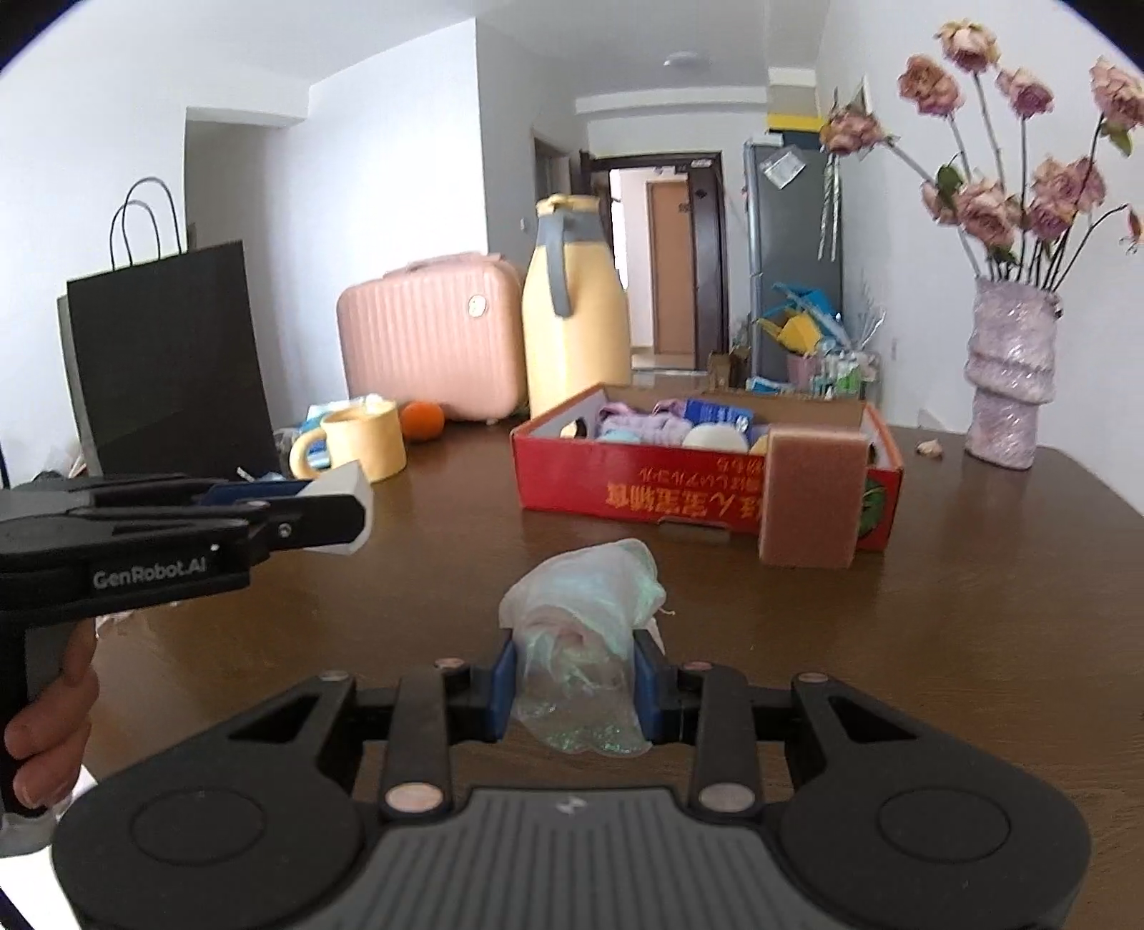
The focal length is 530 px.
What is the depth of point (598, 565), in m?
0.141
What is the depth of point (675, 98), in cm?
336.6
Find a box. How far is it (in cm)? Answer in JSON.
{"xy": [644, 494], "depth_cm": 42.5}
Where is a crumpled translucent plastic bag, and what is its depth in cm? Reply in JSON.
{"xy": [583, 609], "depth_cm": 12.7}
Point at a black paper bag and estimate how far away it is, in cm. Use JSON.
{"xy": [169, 365], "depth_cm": 46.5}
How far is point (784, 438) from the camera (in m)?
0.316
